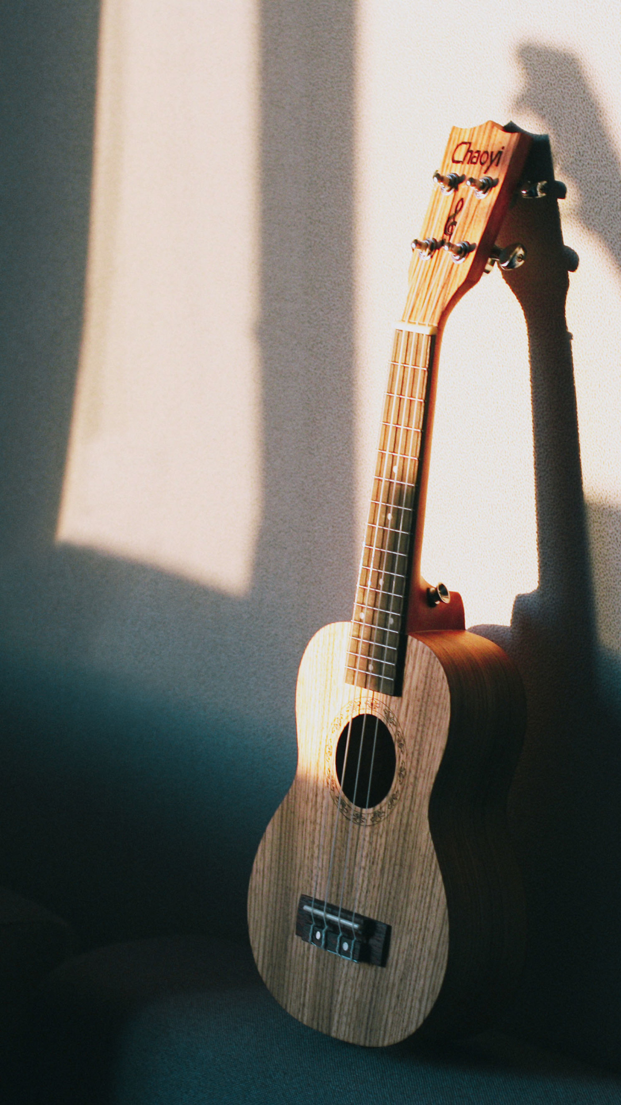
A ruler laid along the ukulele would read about 51.3 centimetres.
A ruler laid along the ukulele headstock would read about 11.8 centimetres.
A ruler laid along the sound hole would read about 5.3 centimetres.
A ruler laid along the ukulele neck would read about 20.5 centimetres.
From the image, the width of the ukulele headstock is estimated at 6.0 centimetres.
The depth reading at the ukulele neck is 80.4 centimetres.
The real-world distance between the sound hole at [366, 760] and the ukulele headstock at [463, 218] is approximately 31.0 centimetres.
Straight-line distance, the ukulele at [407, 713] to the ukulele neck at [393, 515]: 11.1 centimetres.
